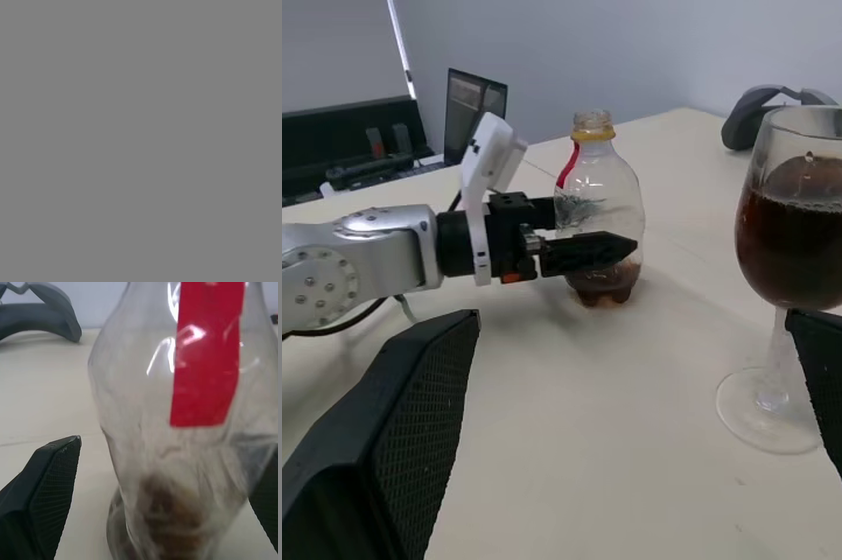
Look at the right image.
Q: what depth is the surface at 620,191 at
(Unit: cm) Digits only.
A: 33.0
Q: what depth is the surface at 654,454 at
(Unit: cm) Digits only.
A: 24.2
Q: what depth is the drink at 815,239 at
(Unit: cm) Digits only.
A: 17.8
